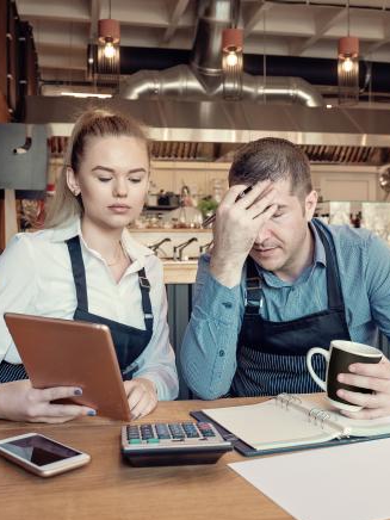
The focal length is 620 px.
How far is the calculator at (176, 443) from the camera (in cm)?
88.2
